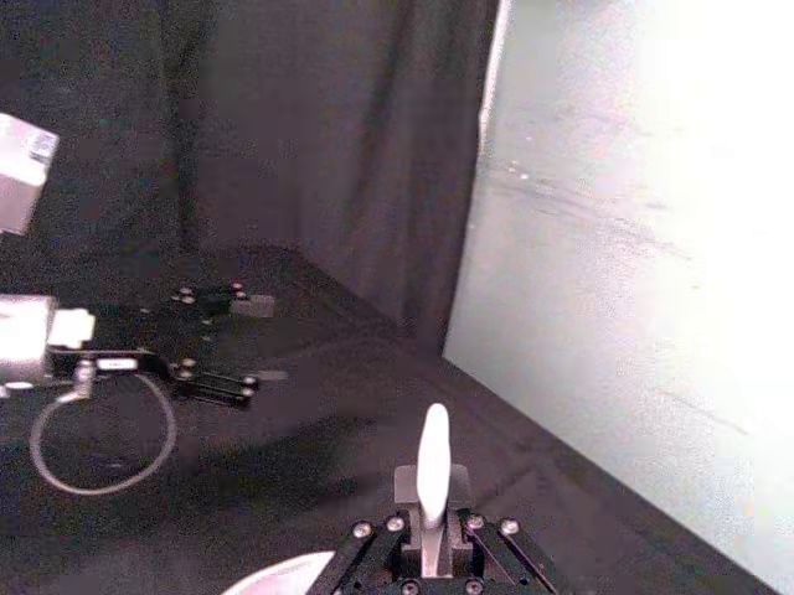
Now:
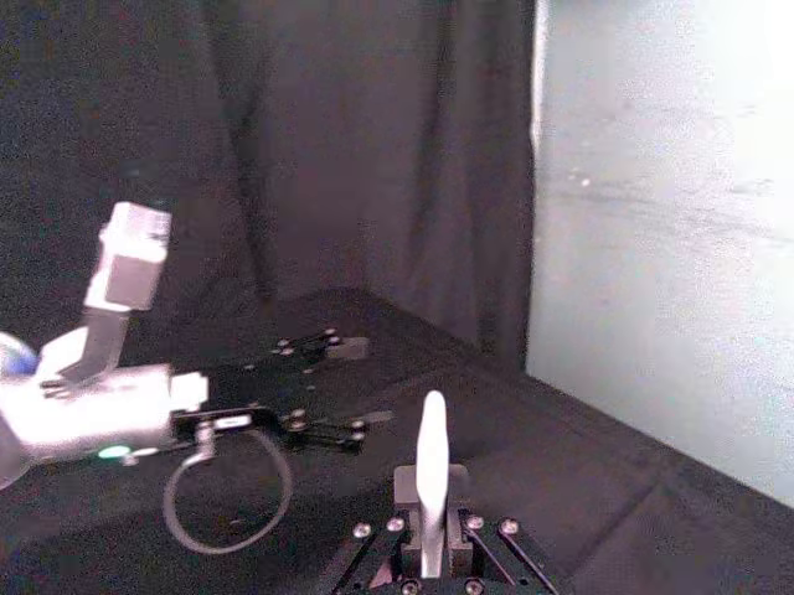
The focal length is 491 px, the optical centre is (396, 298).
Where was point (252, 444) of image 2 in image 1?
[139, 388]
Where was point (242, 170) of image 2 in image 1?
[176, 106]
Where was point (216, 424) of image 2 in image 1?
[98, 364]
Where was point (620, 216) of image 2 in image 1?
[550, 214]
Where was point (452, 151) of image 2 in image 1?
[399, 124]
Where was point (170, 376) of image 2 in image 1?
[52, 309]
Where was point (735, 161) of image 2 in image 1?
[656, 177]
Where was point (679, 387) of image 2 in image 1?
[578, 382]
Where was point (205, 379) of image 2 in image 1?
[92, 317]
